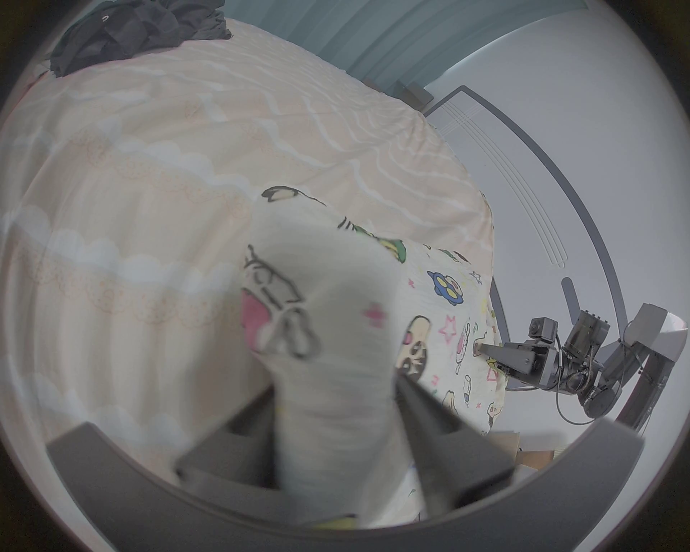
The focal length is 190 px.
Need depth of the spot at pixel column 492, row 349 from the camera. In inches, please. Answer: Maybe 7.3 inches.
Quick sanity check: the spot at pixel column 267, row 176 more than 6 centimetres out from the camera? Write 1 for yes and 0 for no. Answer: 1
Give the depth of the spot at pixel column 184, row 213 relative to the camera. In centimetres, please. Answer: Close to 8.5 centimetres.
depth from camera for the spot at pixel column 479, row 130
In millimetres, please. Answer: Depth: 622 millimetres.
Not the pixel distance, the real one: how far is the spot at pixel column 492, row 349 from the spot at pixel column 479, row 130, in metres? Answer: The distance is about 1.015 metres.
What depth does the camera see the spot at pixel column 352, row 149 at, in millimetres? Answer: It's about 241 millimetres away.
